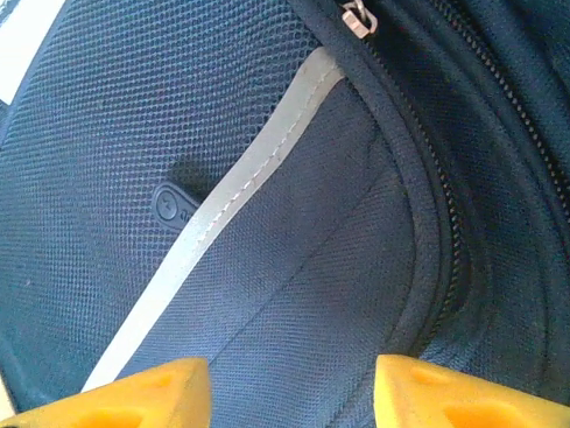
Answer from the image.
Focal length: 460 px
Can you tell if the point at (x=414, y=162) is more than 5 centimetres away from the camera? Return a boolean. True
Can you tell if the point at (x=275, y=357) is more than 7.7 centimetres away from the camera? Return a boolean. True
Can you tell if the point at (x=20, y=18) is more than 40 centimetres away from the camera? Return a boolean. False
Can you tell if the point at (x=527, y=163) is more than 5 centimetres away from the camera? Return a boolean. True
